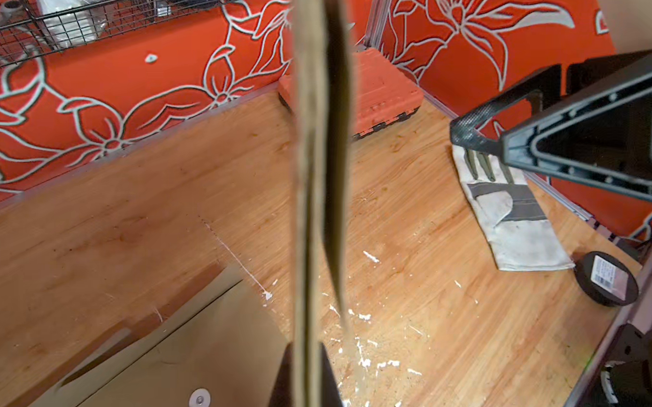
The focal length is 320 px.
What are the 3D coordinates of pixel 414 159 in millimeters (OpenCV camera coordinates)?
(177, -86, 663)

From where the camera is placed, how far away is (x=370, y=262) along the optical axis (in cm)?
53.4

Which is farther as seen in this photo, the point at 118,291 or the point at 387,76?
the point at 387,76

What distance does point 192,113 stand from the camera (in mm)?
657

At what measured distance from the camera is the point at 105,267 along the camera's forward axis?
1.534 ft

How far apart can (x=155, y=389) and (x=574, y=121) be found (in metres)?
0.481

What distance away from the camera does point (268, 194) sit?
0.574 metres

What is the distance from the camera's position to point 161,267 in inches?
18.92

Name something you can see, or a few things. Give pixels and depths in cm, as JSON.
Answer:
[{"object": "black disc", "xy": [607, 278], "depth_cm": 55.4}, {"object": "single white button", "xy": [200, 399], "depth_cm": 40.7}]

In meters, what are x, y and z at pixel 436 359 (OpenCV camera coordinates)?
(0.149, 0.198, 0.475)

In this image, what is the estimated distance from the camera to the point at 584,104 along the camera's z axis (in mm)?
163

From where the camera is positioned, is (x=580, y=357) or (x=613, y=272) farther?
(x=613, y=272)

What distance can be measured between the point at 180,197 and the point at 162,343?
219 millimetres

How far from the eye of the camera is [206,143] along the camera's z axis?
61.2 cm

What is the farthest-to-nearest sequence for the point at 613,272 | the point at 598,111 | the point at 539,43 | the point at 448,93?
the point at 448,93 → the point at 539,43 → the point at 613,272 → the point at 598,111

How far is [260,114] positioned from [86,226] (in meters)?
0.368

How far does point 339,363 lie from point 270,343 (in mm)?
96

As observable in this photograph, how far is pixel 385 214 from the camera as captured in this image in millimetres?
586
